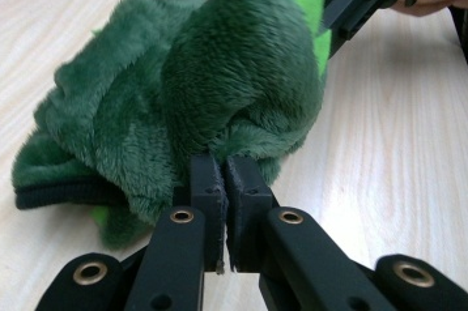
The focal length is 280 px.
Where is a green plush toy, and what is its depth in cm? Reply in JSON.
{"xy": [194, 80], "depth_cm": 8.9}
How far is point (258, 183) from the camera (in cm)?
8.2
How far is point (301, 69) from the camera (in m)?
0.100
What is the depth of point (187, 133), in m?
0.096
